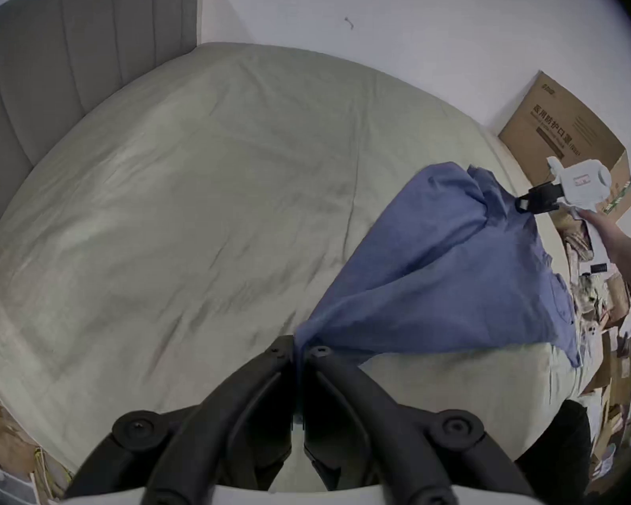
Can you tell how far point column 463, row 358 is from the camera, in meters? ~0.207 meters.
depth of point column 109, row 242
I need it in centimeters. ~15.7 centimeters.
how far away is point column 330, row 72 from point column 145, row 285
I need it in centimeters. ~69.1 centimeters.
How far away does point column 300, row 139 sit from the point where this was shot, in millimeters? ~297 millimeters.
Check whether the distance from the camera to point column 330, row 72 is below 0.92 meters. Yes.
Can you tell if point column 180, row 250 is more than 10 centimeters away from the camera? Yes.
